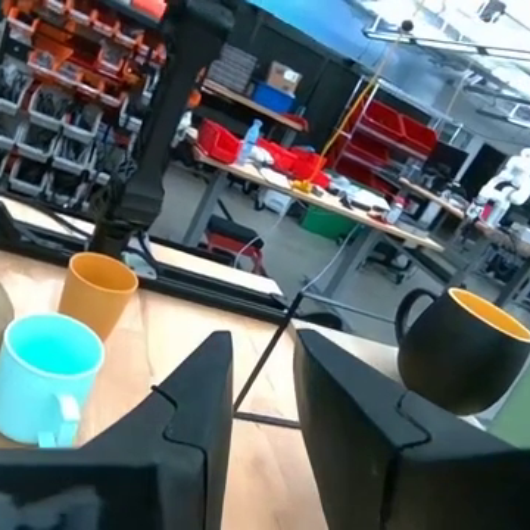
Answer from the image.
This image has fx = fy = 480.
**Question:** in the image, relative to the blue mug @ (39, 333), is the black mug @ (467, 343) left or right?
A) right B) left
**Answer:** A)

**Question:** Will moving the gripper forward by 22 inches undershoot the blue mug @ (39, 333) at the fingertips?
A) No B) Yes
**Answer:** A)

